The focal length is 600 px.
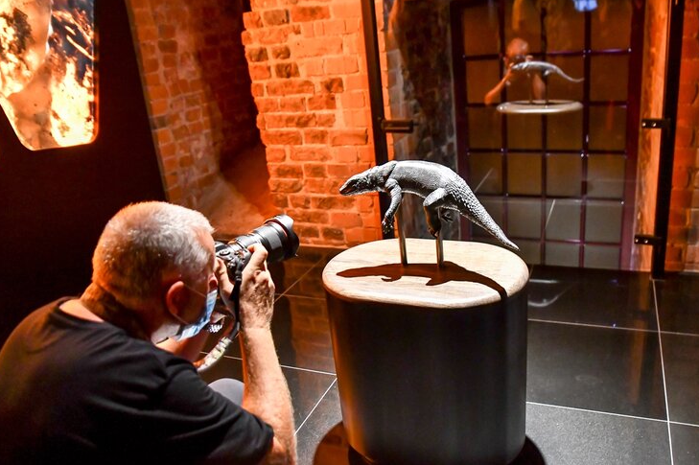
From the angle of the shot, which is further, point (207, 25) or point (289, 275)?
point (207, 25)

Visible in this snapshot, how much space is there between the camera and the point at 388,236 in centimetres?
324

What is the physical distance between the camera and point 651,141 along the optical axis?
300 cm

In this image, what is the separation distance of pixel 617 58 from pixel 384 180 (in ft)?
7.15

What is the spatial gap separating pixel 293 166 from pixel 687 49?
2.11 meters

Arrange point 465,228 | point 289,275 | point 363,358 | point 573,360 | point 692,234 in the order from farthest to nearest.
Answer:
point 465,228, point 289,275, point 692,234, point 573,360, point 363,358

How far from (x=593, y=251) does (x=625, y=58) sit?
118 centimetres

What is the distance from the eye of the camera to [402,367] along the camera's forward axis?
5.49 ft

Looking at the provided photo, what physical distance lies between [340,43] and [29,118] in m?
1.62

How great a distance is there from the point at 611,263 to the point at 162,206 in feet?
10.4

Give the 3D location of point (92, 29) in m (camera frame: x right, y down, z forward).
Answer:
(-1.44, -1.14, 3.35)

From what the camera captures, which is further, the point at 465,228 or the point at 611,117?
the point at 465,228

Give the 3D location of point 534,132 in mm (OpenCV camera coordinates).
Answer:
(1127, -607, 3637)

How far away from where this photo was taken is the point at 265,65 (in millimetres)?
3430

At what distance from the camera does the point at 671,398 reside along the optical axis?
2.09 m

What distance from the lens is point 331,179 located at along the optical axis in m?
3.52

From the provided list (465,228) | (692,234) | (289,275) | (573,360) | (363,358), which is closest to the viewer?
(363,358)

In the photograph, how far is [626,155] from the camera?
348 centimetres

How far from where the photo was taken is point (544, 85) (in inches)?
137

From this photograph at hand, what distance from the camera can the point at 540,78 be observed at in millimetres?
3470

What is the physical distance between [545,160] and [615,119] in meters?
0.45

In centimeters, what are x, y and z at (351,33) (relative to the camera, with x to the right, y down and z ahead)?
(1, -105, 314)
